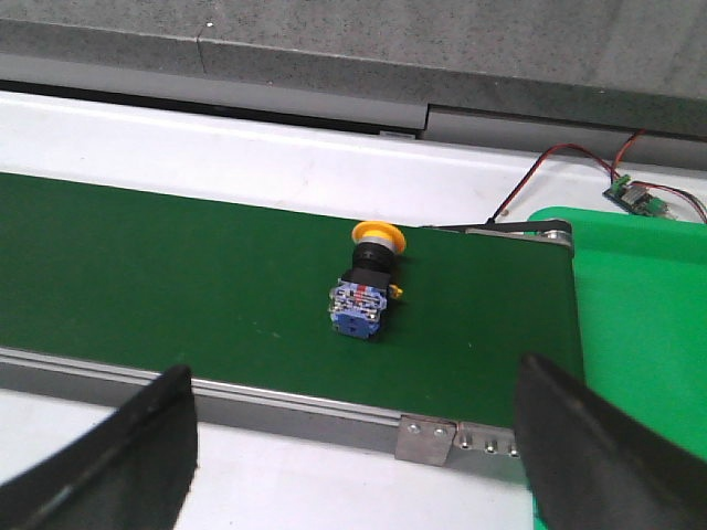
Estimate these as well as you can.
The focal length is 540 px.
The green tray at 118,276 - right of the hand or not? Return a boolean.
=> false
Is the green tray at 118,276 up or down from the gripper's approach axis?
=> down
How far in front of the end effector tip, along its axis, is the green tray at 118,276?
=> 24.7 cm
